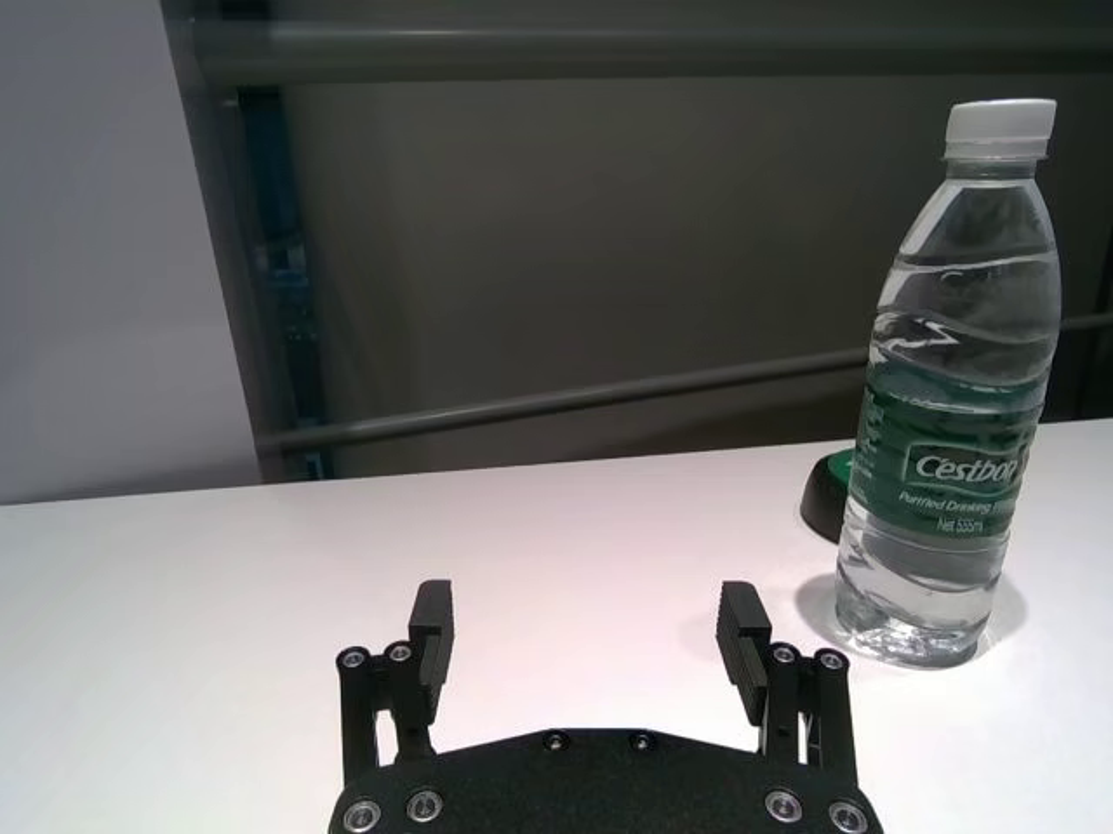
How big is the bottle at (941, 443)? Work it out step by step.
Actual size ≈ 21.4 cm
Edges: (895, 660), (1015, 99)
Size in pixels = sqrt((1015 - 895)^2 + (660 - 99)^2) = 574 px
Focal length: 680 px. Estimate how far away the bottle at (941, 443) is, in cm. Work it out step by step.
Distance from the camera = focal length * actual size / size in pixels = 680 * 21.4 / 574 = 25.4 cm
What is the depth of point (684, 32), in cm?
62.0
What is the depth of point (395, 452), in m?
0.836
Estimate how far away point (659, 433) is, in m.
0.926
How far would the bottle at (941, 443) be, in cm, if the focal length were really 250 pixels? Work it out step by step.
Distance from the camera = focal length * actual size / size in pixels = 250 * 21.4 / 574 = 9.3 cm
